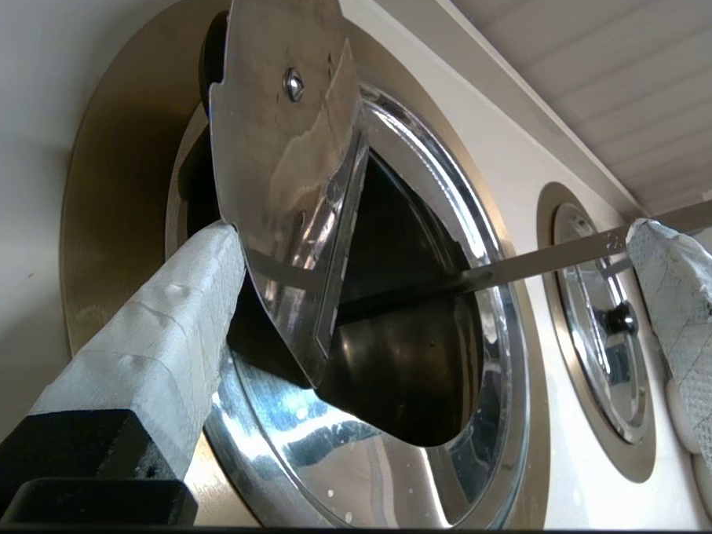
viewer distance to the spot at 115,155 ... 15.4 centimetres.
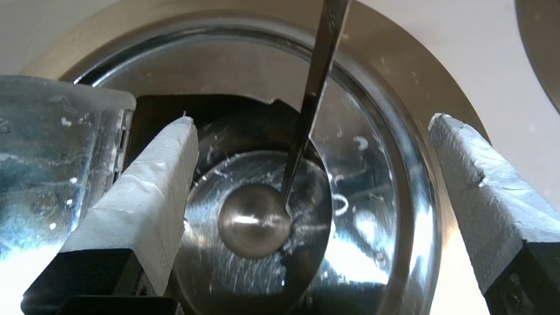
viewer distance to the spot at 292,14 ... 21.5 centimetres.
